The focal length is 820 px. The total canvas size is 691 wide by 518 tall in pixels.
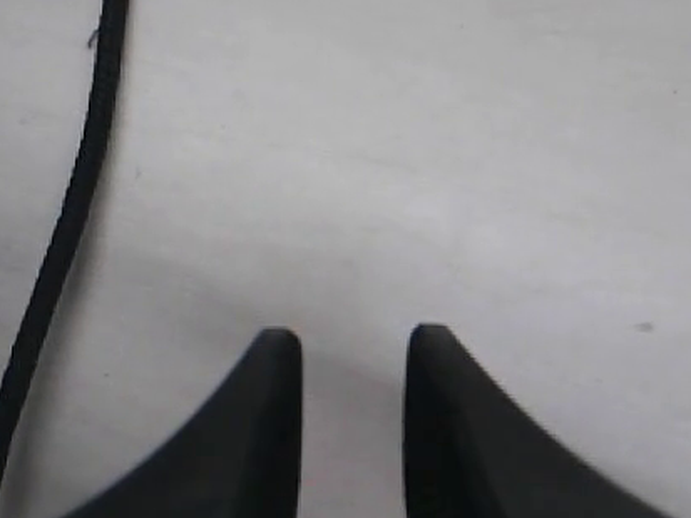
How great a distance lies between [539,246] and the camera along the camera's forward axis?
0.213 meters

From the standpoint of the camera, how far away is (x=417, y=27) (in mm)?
212

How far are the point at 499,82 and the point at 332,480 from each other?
0.361ft

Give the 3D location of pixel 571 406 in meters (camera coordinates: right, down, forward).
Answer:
(0.057, 0.037, 0.213)

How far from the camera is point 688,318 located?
0.214 meters

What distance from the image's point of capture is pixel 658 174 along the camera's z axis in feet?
0.701

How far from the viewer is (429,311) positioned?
21.2 centimetres

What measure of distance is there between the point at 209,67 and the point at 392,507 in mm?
121

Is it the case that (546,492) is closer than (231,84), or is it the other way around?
(546,492)

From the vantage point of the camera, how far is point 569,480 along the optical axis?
78 millimetres

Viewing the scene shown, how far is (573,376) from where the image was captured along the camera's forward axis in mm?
213

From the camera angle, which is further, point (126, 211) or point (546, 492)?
point (126, 211)

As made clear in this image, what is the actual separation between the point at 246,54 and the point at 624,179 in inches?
4.05

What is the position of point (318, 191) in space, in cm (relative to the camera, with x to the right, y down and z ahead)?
(-0.7, -1.7, 21.2)

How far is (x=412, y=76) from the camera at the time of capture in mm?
212

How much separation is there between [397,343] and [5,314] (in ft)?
0.326

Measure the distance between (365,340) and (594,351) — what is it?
0.058m

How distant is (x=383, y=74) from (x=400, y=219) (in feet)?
0.126

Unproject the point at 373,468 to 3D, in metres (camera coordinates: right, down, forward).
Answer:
(0.007, 0.052, 0.211)

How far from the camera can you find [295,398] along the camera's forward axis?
104 millimetres

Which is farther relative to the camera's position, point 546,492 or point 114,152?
point 114,152
